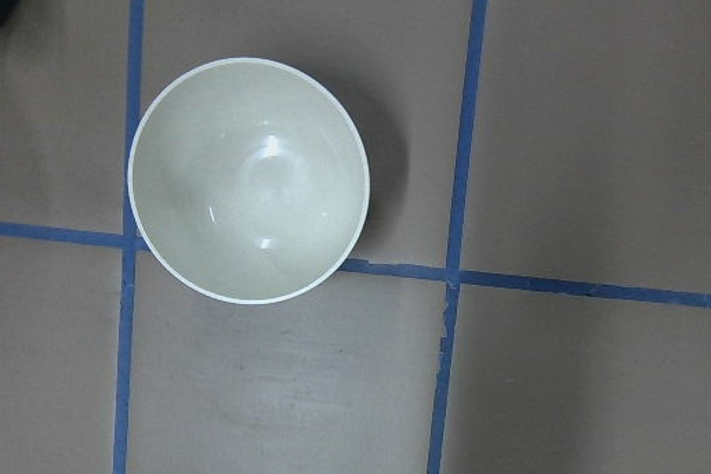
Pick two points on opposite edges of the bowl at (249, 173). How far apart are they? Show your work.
Physical size ~ 15.2 cm
Edges: (248, 58), (248, 303)
Size in pixels = 303 - 58 = 245 px
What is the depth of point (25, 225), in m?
0.47
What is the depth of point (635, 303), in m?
0.47
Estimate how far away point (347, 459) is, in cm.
48.8
